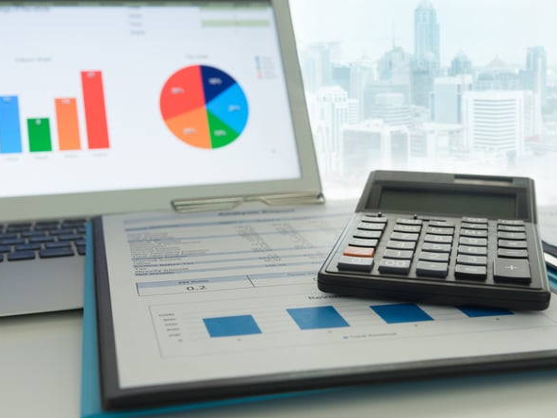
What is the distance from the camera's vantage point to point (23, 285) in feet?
1.77

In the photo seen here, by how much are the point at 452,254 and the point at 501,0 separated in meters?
0.50

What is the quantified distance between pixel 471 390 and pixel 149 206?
0.45m

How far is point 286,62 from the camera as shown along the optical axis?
80cm

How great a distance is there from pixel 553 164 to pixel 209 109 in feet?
1.32

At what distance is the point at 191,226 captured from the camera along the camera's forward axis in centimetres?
65

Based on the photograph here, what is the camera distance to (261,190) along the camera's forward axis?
756 millimetres

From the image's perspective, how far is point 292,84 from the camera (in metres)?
0.79

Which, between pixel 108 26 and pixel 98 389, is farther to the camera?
pixel 108 26

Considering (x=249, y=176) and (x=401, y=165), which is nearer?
(x=249, y=176)

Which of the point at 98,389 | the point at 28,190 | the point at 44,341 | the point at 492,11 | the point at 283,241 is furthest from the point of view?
the point at 492,11

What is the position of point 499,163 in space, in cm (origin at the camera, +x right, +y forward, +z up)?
(28, 85, 6)

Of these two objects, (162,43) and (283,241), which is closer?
(283,241)

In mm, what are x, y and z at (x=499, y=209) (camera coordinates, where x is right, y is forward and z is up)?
(183, 557, 0)

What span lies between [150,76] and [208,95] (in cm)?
7

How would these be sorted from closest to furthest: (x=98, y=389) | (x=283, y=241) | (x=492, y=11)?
(x=98, y=389) < (x=283, y=241) < (x=492, y=11)

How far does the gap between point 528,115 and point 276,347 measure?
586 mm

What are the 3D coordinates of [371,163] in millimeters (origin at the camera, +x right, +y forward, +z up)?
(125, 905, 61)

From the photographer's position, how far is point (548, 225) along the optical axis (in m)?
0.61

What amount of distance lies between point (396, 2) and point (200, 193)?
1.24 feet

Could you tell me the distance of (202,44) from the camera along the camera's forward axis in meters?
0.78

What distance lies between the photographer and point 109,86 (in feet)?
2.43

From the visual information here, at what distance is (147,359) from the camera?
354 millimetres
